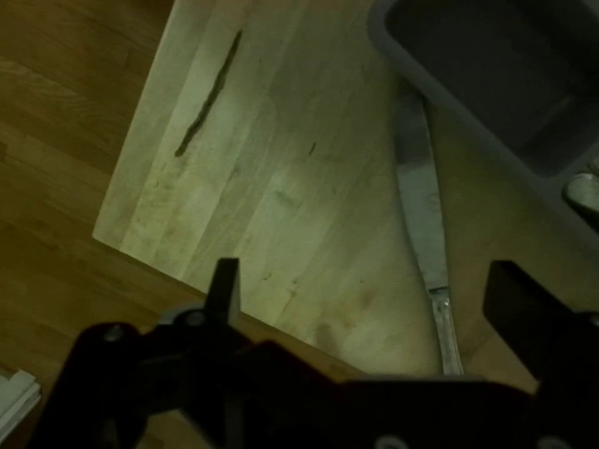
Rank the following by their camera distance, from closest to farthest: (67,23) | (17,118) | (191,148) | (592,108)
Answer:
(592,108), (191,148), (67,23), (17,118)

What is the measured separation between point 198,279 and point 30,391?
4.885ft

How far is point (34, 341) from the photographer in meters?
1.438

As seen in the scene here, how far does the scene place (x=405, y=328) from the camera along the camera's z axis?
305mm

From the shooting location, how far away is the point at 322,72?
0.258 meters

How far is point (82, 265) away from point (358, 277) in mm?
1252

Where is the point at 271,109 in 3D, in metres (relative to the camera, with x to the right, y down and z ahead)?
(-0.016, -0.067, 0.266)

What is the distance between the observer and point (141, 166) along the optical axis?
0.282 meters

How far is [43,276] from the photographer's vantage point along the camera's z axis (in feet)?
4.462

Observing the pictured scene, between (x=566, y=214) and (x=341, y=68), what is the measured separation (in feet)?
0.446

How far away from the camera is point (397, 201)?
27.8 centimetres

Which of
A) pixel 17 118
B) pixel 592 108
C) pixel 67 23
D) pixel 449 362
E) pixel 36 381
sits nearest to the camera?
pixel 592 108

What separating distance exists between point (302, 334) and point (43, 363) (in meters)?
1.480

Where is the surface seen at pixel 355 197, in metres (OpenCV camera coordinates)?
(0.034, -0.016, 0.280)

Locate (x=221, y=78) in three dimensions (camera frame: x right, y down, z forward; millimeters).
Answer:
(-45, -85, 263)

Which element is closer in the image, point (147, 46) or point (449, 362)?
point (449, 362)

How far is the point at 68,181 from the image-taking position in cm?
125.2

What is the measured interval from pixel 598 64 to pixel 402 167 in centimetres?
10.3

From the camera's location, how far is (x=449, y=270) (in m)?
0.290

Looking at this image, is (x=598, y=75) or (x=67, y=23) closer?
(x=598, y=75)

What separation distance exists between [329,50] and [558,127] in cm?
12.7

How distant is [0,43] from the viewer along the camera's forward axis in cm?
114.7

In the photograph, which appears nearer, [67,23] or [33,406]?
[67,23]
